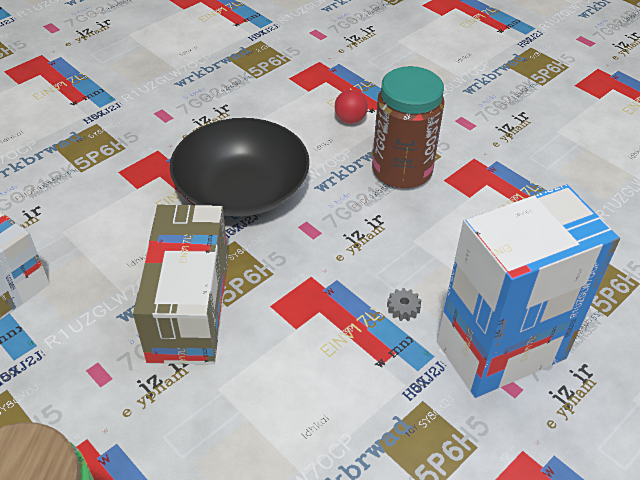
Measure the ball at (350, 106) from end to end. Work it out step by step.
Real span: about 3.8 cm
Opposite edges: (339, 118), (362, 94)
Apparent span = sqrt((362 - 339)^2 + (118 - 94)^2) = 33 px
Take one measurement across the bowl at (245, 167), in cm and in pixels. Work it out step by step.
Real span: about 14.5 cm
Opposite edges: (170, 167), (308, 167)
Apparent span = 308 - 170 = 138 px
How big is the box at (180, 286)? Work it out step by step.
Real span: about 14.4 cm
Opposite edges: (171, 362), (190, 205)
Apparent span = sqrt((190 - 171)^2 + (362 - 205)^2) = 158 px
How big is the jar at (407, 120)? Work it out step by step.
Real span: about 12.8 cm
Opposite edges: (397, 187), (416, 67)
Apparent span = sqrt((416 - 397)^2 + (187 - 67)^2) = 121 px
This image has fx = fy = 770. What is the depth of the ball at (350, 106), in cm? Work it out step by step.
Distance from the camera = focal length * real span / apparent span = 770 * 3.8 / 33 = 88.7 cm
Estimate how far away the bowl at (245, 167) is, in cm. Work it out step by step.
Distance from the camera = focal length * real span / apparent span = 770 * 14.5 / 138 = 80.9 cm
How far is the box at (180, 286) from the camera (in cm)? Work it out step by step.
Distance from the camera = focal length * real span / apparent span = 770 * 14.4 / 158 = 70.2 cm
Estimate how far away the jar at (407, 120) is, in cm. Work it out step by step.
Distance from the camera = focal length * real span / apparent span = 770 * 12.8 / 121 = 81.5 cm
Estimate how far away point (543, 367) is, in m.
0.69
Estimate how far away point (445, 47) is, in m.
1.03
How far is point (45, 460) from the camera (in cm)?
46.4
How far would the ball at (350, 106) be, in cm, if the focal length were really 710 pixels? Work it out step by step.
Distance from the camera = focal length * real span / apparent span = 710 * 3.8 / 33 = 81.8 cm
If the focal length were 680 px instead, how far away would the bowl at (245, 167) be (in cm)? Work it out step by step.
Distance from the camera = focal length * real span / apparent span = 680 * 14.5 / 138 = 71.4 cm
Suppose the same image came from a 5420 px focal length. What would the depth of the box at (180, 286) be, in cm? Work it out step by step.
Distance from the camera = focal length * real span / apparent span = 5420 * 14.4 / 158 = 494.0 cm
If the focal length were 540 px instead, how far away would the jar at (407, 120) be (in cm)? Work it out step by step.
Distance from the camera = focal length * real span / apparent span = 540 * 12.8 / 121 = 57.1 cm
